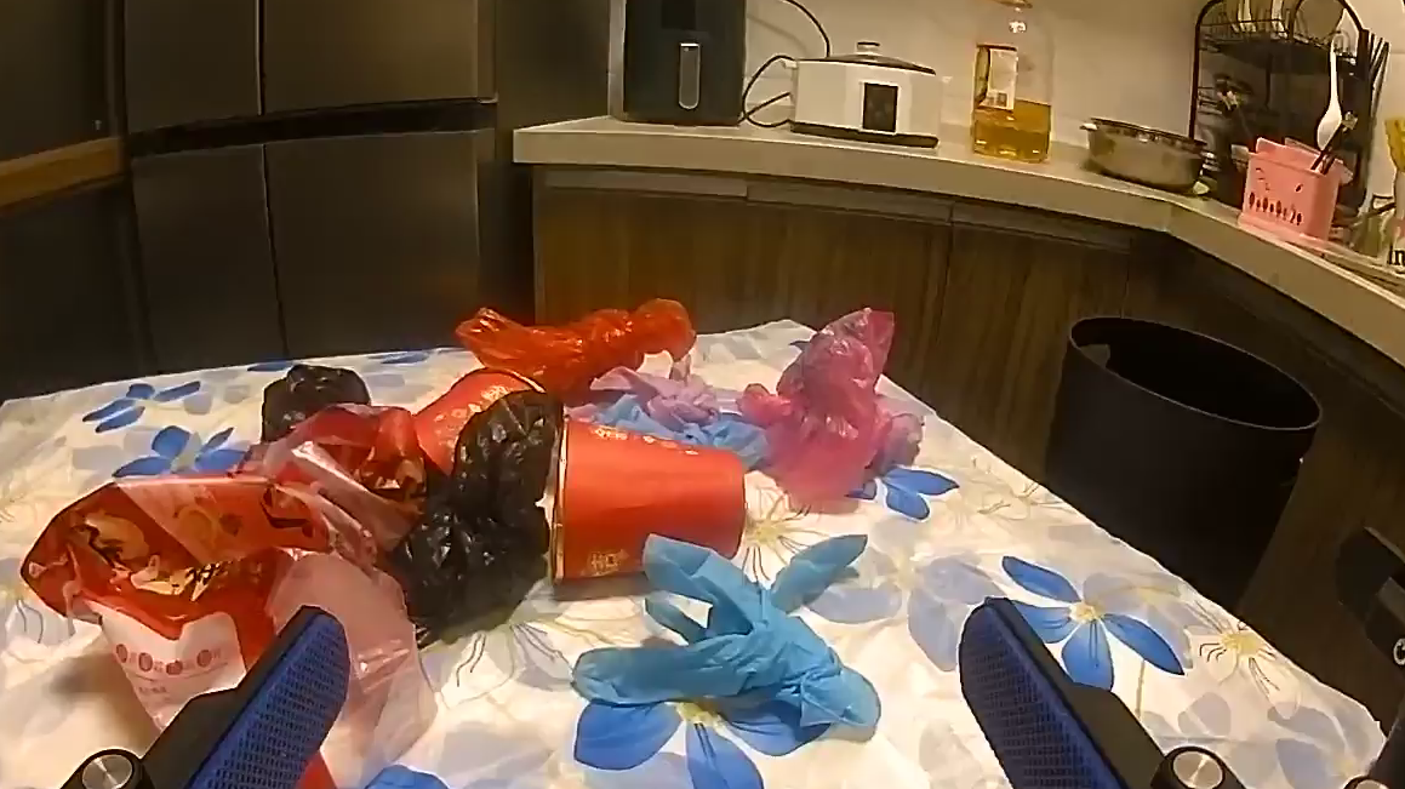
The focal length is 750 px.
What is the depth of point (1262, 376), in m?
0.485
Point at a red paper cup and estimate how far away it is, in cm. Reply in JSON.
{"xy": [624, 487], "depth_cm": 32.5}
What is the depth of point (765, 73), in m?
1.331
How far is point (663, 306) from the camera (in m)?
0.498
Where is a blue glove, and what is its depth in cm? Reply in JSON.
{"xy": [752, 652], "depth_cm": 26.7}
